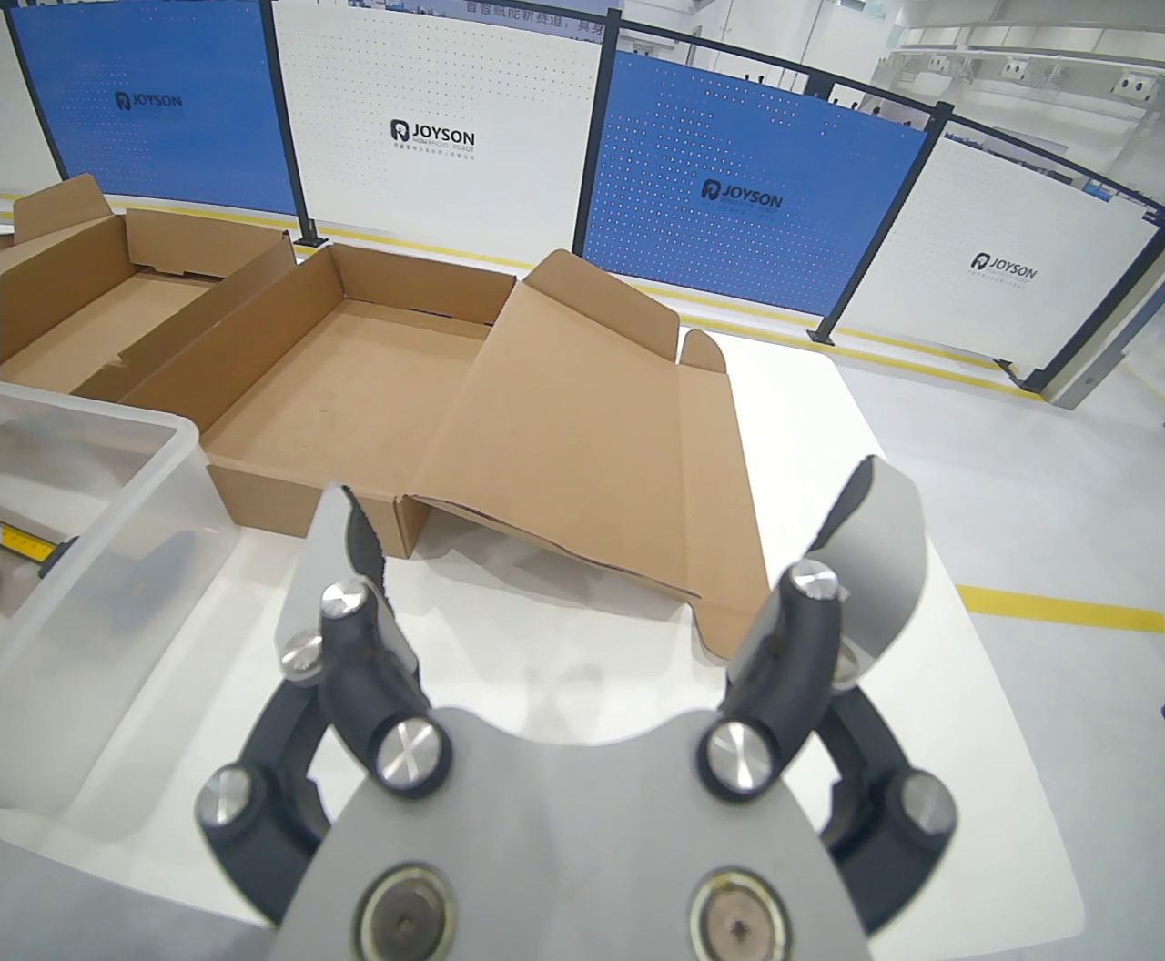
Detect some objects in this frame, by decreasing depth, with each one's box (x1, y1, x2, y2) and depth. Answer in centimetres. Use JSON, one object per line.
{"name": "white partition panel", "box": [839, 138, 1155, 368], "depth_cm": 209.9}
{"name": "blue partition panel", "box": [584, 53, 924, 315], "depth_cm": 205.9}
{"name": "white partition panel", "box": [275, 3, 600, 264], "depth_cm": 201.2}
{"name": "open brown cardboard box", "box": [123, 245, 767, 656], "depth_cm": 36.5}

